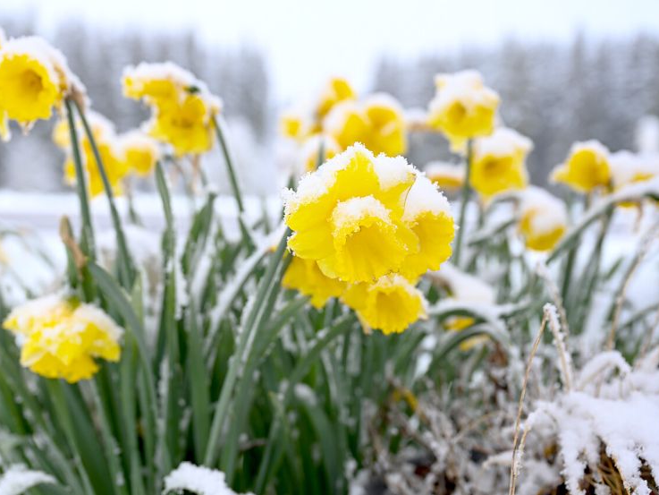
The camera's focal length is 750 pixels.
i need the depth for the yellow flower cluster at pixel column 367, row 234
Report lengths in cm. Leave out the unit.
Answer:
30.8
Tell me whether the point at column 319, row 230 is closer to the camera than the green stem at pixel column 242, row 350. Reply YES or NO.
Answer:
YES
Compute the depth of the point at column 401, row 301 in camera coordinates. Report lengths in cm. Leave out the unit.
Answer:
40.9
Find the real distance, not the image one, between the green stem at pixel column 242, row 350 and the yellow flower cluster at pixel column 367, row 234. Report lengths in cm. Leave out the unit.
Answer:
14.7
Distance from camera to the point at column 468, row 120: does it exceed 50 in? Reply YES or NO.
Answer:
NO
